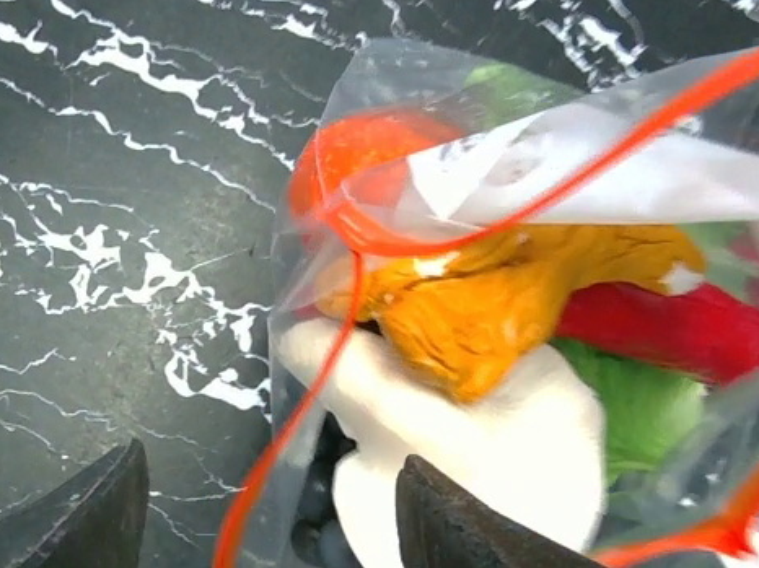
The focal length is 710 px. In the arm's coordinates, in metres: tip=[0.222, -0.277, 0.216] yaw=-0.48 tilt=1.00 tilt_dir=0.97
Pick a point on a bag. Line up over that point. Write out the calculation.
Bag: pixel (758, 212)
Where the gripper would land: (206, 469)
Error right in the image ≈ 0.074 m
Error up in the image ≈ 0.042 m
Image right, in the arm's axes = (cos(yaw), sin(yaw)) = (cos(-0.48), sin(-0.48)) = (0.887, -0.462)
Image up, in the arm's axes = (-sin(yaw), cos(yaw)) = (0.462, 0.887)
Move = error right × image right + error up × image up = 0.074 × (0.887, -0.462) + 0.042 × (0.462, 0.887) = (0.085, 0.003) m
Goal = tip + move = (0.222, -0.277) + (0.085, 0.003) = (0.307, -0.274) m
Distance to move = √(0.085² + 0.003²) = 0.085 m
Lined up already (within 0.02 m)? 0.085 ≥ 0.02, so no
